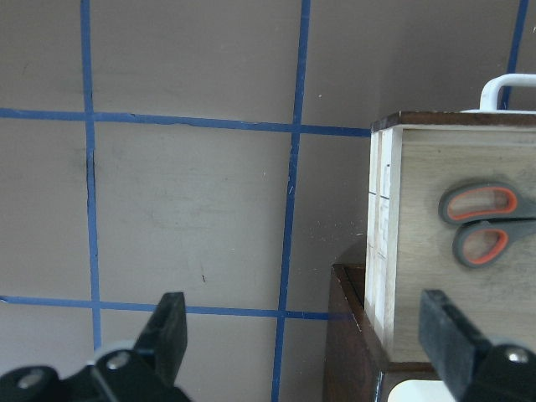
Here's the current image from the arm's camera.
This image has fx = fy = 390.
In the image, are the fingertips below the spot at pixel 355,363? No
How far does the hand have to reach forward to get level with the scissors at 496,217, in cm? 20.2cm
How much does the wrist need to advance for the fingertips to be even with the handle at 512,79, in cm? 18.2cm
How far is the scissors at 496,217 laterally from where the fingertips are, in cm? Right 18.6cm
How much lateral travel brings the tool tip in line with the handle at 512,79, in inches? Right 6.9in
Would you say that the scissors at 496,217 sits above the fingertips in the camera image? Yes
